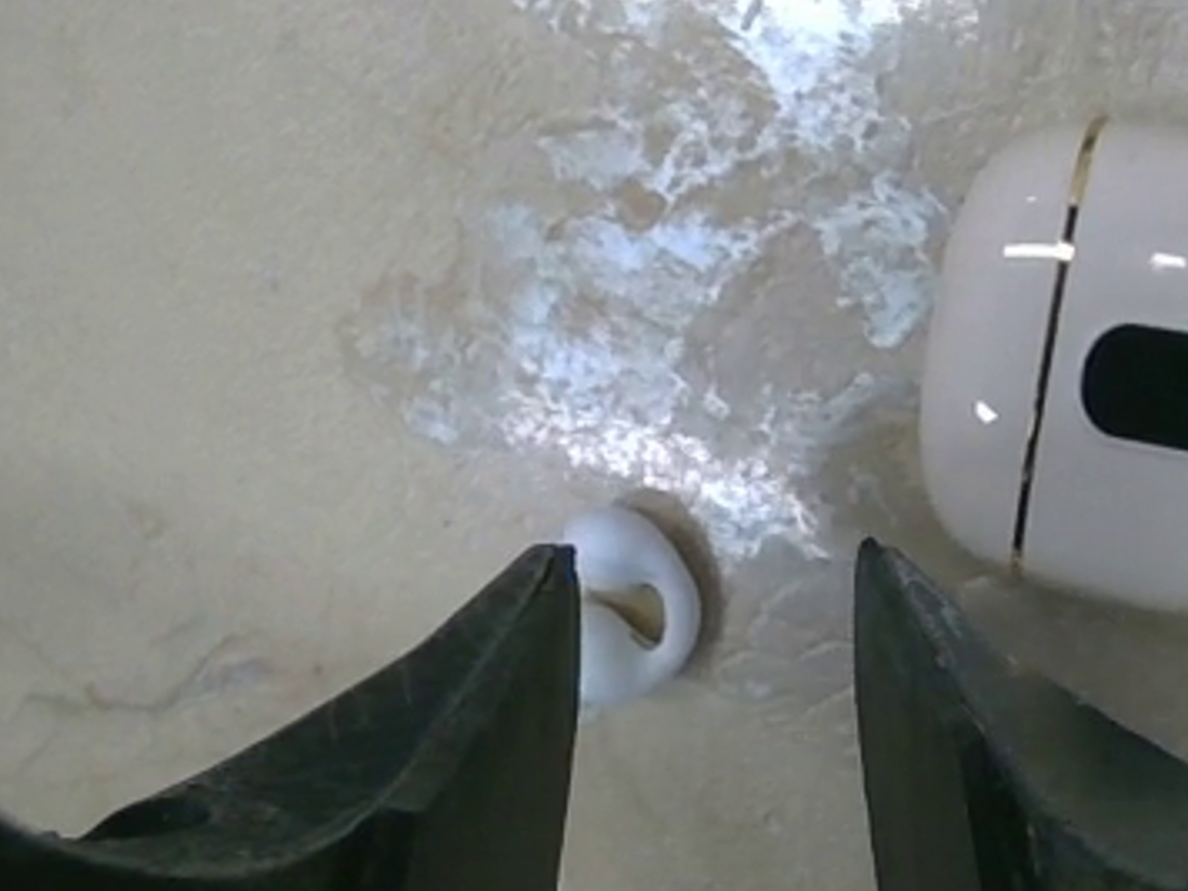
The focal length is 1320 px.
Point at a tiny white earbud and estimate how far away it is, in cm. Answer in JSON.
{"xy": [635, 578], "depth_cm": 18.9}
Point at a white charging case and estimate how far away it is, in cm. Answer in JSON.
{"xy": [1146, 328], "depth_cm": 13.5}
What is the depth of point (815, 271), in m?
0.174
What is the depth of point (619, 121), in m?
0.183
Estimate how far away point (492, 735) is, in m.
0.093
